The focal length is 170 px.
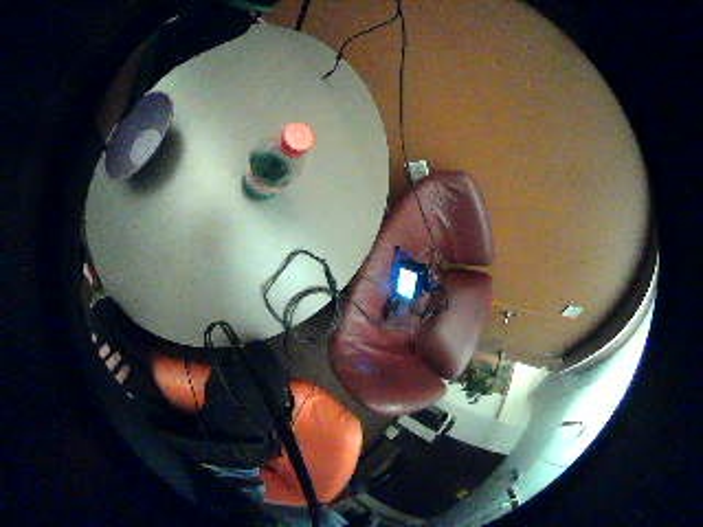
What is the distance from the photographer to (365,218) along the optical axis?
1.614 ft

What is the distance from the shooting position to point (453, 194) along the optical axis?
1.870 ft

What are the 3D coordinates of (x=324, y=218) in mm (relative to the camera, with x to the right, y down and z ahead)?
(-82, -89, 406)

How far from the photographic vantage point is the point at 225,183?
256 mm

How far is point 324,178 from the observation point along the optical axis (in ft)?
1.307

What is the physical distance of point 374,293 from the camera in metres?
0.538

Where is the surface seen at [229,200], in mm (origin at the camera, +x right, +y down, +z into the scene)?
(-251, -105, 267)

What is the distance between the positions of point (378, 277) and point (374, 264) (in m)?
0.051

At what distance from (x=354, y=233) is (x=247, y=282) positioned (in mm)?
301

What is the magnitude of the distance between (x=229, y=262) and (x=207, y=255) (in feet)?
0.152

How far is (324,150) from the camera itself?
38.9cm

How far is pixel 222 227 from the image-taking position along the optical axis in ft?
0.863

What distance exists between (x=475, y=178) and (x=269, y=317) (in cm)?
83.8

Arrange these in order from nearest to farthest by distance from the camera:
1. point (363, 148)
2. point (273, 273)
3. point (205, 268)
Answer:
point (205, 268) < point (273, 273) < point (363, 148)

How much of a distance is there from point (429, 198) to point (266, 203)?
56.6 centimetres

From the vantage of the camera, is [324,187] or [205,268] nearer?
[205,268]

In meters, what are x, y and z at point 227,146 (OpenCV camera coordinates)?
(-0.267, -0.223, 0.243)

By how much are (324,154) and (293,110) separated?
14.8 centimetres

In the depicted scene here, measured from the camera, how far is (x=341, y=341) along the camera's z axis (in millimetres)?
473

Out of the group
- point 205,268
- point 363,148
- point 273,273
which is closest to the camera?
point 205,268

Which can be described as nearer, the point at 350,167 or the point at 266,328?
the point at 266,328

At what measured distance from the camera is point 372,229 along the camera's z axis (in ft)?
1.677
